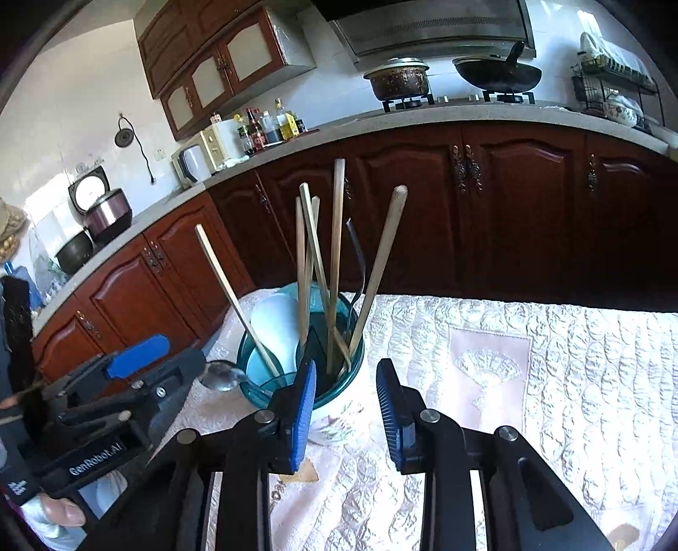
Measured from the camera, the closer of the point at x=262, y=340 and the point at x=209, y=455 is the point at x=209, y=455.
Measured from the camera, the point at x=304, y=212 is 21.9 cm away.
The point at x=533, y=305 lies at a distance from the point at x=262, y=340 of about 30.9 cm.
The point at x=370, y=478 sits 21.5 cm from the camera.
